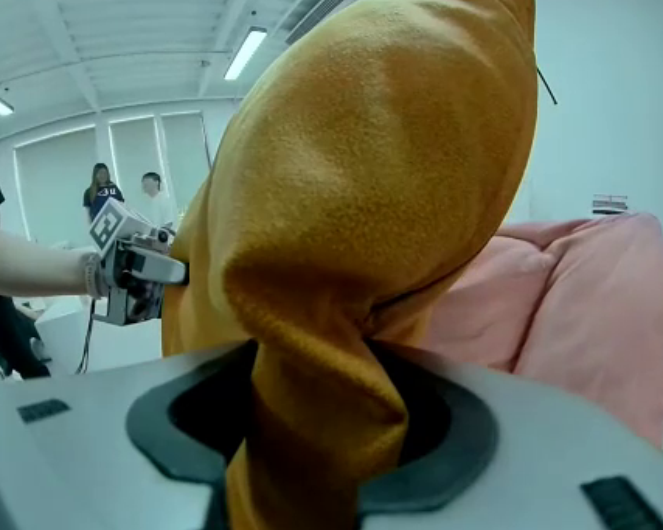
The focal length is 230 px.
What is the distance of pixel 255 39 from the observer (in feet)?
5.565

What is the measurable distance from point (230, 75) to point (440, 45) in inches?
140.01

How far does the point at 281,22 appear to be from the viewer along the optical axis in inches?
64.36

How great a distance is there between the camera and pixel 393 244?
0.081 metres

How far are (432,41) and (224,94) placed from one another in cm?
460.1

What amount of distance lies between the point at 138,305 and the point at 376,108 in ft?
1.094

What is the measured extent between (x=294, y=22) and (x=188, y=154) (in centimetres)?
271.8

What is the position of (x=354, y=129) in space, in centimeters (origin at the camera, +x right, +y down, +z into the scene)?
(0.9, -4.7, 7.4)

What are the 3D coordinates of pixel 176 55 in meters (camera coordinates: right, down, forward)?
(-1.841, -2.449, 1.762)

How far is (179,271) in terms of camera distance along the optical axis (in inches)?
8.78

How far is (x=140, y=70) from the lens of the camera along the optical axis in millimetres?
1878

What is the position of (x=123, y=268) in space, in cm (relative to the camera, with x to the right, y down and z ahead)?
(-25.0, 1.2, 22.4)

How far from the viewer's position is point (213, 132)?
133.99 inches

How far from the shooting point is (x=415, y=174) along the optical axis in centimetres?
7.7

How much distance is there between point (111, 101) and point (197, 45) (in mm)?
1776

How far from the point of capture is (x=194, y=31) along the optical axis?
5.155 feet

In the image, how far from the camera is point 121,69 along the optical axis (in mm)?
1669
